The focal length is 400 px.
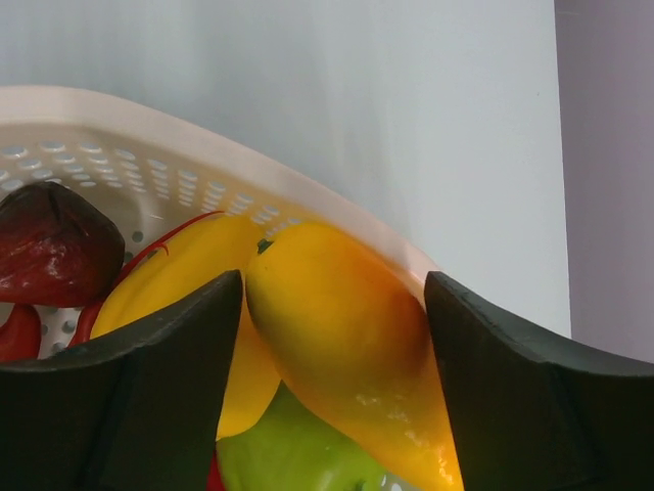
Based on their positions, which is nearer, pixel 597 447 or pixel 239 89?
pixel 597 447

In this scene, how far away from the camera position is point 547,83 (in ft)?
1.068

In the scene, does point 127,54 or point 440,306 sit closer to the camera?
point 440,306

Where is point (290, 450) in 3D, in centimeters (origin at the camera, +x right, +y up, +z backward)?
(-1.7, -8.3, -15.1)

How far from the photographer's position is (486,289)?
0.961 feet

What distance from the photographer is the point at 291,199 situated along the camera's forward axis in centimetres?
15.4

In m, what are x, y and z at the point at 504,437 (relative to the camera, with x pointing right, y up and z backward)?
(0.036, -0.044, -0.085)

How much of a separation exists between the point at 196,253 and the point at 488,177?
0.223 meters

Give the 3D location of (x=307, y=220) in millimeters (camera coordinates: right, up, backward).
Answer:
(-11, 4, -161)

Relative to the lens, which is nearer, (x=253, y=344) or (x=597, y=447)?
(x=597, y=447)

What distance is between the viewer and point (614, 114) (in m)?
0.303

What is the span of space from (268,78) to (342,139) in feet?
0.187

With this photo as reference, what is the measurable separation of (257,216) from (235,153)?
1.49 inches

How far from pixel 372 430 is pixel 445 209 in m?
0.187

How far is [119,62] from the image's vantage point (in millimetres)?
207

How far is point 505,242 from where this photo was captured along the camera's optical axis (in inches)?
11.94

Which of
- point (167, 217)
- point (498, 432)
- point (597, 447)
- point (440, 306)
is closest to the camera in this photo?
point (597, 447)

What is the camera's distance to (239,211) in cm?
17.9

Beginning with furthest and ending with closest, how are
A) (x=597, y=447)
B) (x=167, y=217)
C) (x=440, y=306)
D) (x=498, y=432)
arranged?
1. (x=167, y=217)
2. (x=440, y=306)
3. (x=498, y=432)
4. (x=597, y=447)

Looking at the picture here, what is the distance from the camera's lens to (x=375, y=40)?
267 mm

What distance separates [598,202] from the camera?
1.058ft

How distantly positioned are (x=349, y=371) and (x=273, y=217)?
0.075 meters
